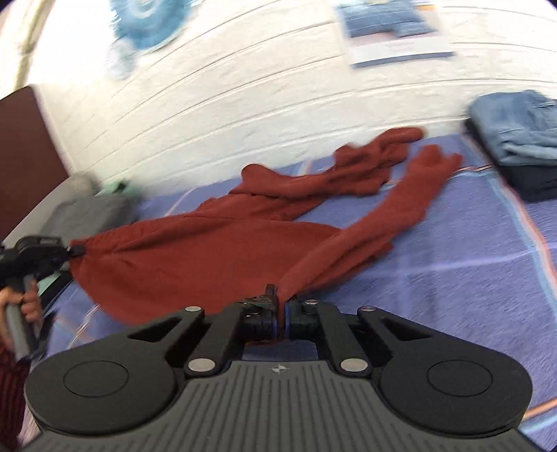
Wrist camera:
Question: Any bedspread in view? Answer yes or no.
Answer: yes

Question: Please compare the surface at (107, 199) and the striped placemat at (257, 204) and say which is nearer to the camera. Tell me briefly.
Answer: This photo doesn't show any striped placemat.

Question: depth from camera for the surface at (232, 89)
Use centimeters. Tell me briefly.
Answer: That's 46.6 cm.

